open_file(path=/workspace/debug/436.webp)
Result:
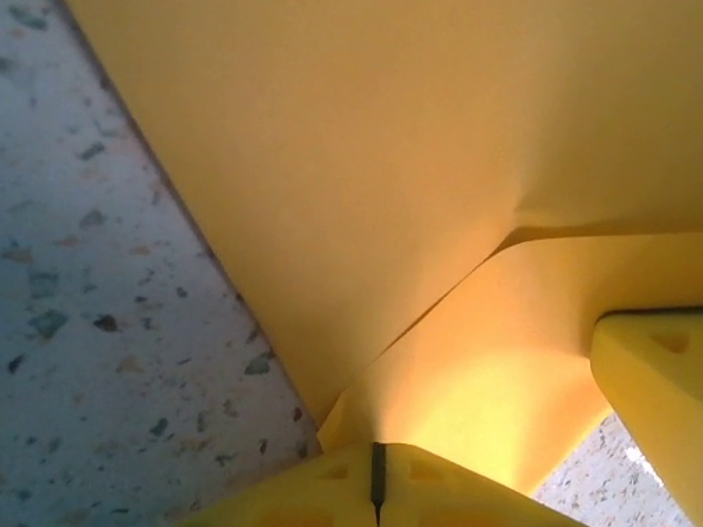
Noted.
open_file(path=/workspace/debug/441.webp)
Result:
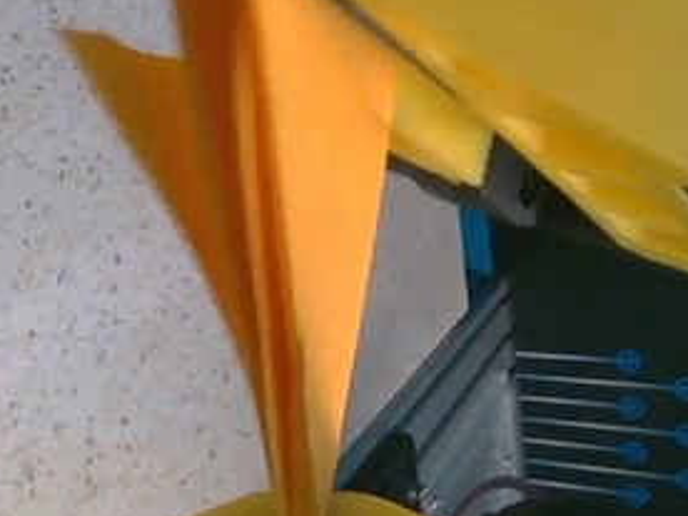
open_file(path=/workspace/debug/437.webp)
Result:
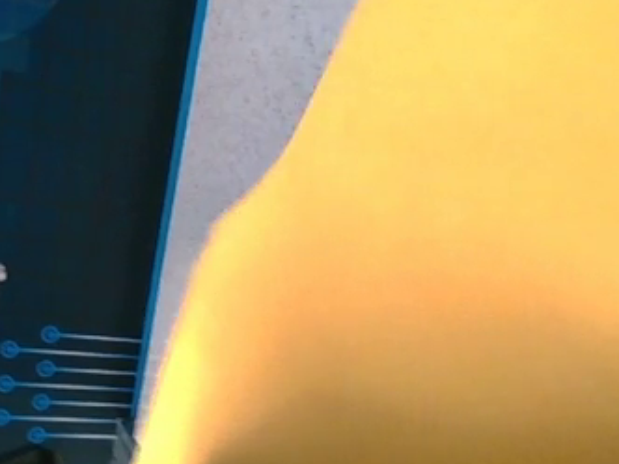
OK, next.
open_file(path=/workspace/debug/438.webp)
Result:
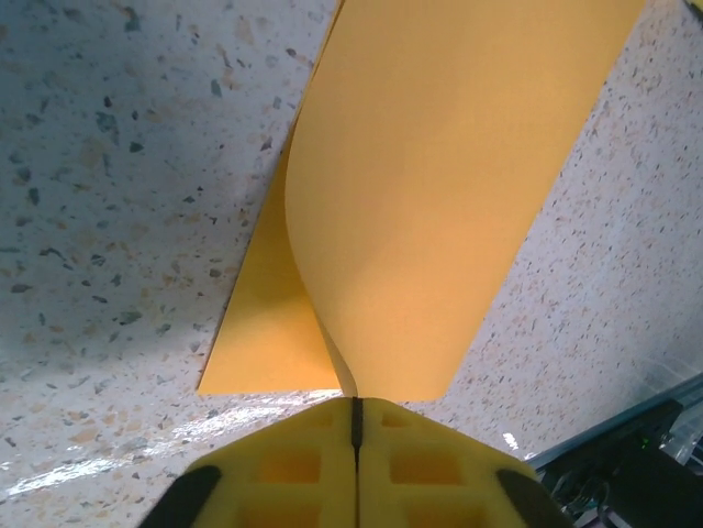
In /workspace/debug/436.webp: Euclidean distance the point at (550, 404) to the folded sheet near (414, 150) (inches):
2.5
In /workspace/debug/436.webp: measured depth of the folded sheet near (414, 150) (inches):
2.8
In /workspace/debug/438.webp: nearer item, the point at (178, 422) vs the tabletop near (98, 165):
tabletop near (98, 165)
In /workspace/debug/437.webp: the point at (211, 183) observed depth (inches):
23.8
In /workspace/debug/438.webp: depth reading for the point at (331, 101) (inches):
3.8
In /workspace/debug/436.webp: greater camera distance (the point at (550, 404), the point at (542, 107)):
point at (550, 404)
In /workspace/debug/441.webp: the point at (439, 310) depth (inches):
24.7
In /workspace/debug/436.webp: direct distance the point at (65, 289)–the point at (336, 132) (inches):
1.4
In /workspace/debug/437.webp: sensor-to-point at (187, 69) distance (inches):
28.3
